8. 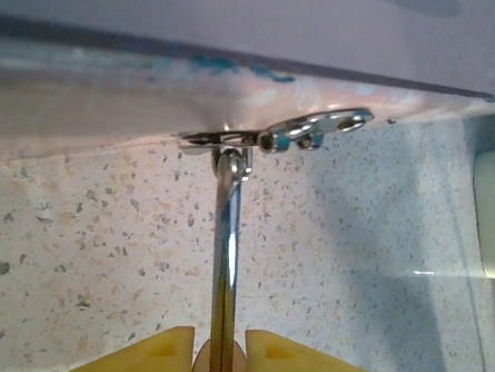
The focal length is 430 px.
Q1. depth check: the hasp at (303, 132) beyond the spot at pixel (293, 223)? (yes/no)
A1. No

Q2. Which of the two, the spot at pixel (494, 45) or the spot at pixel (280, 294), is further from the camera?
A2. The spot at pixel (280, 294)

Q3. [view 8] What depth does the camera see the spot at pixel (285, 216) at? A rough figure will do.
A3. Roughly 19 cm

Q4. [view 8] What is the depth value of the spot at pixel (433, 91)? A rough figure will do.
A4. Roughly 8 cm

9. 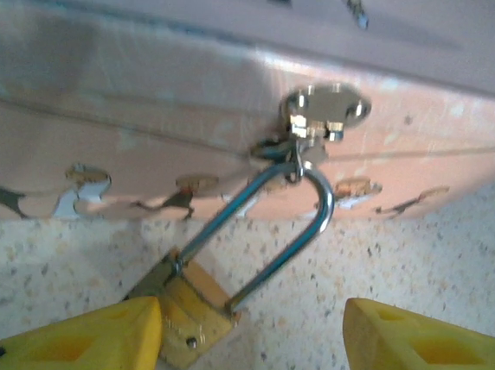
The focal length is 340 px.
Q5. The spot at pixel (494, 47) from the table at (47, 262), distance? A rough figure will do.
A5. Roughly 16 cm

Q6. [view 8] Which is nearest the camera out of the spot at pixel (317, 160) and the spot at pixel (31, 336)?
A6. The spot at pixel (31, 336)

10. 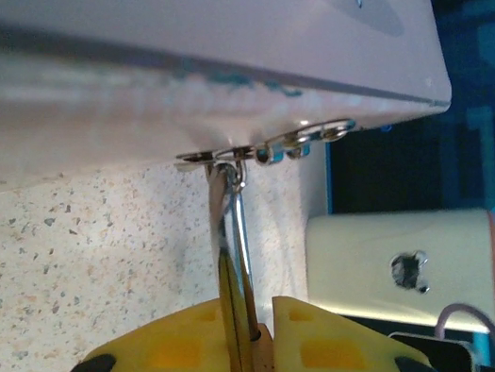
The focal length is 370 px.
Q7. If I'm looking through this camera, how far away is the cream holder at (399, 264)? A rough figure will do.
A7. Roughly 41 cm

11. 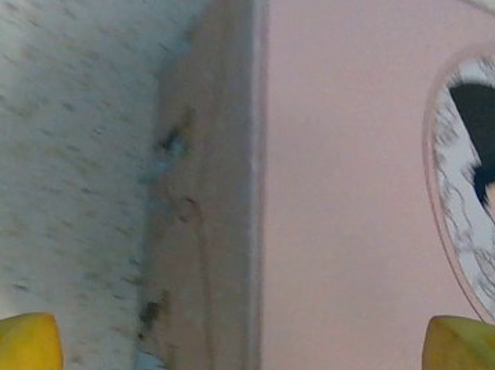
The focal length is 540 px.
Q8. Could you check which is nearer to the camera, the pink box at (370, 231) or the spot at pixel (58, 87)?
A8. The pink box at (370, 231)

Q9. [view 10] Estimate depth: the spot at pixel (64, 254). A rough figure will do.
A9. Roughly 15 cm

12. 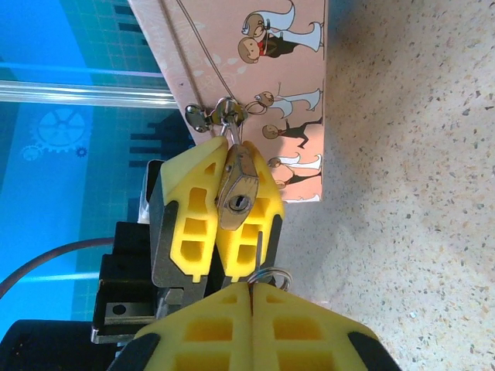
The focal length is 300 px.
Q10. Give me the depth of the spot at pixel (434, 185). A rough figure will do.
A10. Roughly 17 cm

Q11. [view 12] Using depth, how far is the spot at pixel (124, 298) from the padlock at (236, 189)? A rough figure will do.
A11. Roughly 8 cm

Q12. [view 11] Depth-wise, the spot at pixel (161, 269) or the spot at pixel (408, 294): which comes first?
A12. The spot at pixel (408, 294)

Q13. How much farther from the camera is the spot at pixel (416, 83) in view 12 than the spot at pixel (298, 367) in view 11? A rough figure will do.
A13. 6 cm

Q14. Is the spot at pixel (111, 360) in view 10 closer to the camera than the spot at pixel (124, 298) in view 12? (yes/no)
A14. Yes

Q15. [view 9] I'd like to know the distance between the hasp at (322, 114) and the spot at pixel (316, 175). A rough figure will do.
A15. Roughly 2 cm

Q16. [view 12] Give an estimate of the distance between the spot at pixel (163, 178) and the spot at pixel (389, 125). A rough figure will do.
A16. Roughly 16 cm

